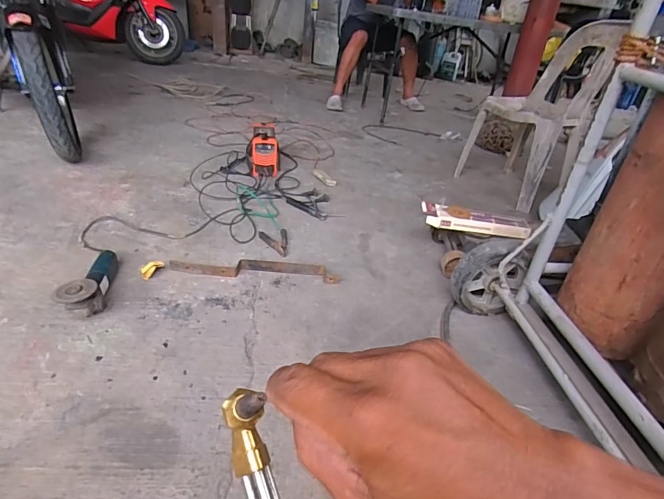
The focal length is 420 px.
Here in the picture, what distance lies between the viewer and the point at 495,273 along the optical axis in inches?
45.98

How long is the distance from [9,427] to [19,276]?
1.807ft

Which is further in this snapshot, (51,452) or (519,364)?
(519,364)

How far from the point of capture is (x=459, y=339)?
117.4 centimetres

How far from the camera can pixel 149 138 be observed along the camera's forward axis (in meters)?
2.251

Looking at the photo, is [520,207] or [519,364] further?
[520,207]

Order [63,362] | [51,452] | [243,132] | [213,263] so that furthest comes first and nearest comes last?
[243,132], [213,263], [63,362], [51,452]

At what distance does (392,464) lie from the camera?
159 millimetres

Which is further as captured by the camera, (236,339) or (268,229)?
(268,229)

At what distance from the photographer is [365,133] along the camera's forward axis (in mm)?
2781

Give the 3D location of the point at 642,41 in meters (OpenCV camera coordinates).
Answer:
(0.598, -0.400, 0.808)

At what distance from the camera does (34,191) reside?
1630mm

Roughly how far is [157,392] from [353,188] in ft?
4.292

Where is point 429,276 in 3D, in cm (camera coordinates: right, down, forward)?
(33.0, 9.0, 142.2)

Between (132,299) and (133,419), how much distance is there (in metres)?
0.404

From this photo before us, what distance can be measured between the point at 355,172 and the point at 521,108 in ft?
2.638

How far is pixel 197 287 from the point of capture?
1.232m

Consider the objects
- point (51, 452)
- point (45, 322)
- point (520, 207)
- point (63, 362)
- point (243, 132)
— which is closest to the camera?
point (51, 452)

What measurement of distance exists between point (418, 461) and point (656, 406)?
0.921m

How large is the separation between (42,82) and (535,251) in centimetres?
177.0

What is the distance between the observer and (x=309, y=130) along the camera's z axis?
260.4 cm

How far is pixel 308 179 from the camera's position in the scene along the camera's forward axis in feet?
6.447

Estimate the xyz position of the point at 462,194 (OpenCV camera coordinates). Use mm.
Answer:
(647, -270, 2076)
